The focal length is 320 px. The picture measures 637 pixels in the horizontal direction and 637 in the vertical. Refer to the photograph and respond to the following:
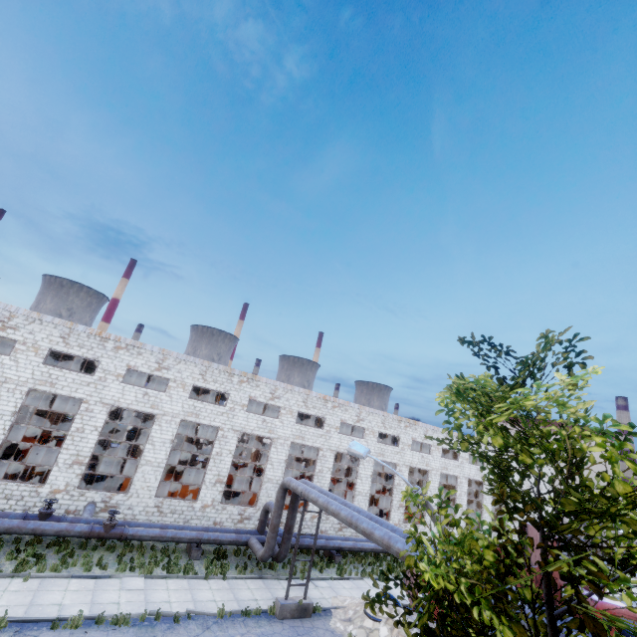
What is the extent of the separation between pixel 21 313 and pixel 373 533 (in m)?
23.3

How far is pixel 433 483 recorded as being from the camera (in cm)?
3328

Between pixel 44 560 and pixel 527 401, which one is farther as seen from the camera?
pixel 44 560

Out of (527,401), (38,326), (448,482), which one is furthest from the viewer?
(448,482)

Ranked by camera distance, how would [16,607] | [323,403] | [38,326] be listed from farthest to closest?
[323,403] > [38,326] > [16,607]

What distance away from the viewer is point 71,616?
37.6ft

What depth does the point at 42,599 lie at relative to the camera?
1218 centimetres

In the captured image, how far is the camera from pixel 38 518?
1603cm

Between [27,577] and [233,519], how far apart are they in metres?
12.5

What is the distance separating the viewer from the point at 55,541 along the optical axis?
1620cm

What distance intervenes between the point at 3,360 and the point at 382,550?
2835 cm

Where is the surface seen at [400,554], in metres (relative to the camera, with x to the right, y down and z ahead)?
(1.11, 3.18, 4.29)

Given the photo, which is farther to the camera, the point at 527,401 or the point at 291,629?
the point at 291,629

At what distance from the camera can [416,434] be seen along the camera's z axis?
110 ft

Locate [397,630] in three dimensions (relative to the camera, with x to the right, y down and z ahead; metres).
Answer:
(3.60, 14.19, 14.48)

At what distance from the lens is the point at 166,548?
1791cm

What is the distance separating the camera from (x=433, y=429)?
34.4 m

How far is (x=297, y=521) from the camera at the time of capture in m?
25.6

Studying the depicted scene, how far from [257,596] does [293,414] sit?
12.8 m

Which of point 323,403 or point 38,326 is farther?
point 323,403

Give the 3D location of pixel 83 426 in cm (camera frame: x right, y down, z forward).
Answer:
(-1495, 686, 2023)

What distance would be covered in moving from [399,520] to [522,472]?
101ft

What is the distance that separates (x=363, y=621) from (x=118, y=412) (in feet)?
112
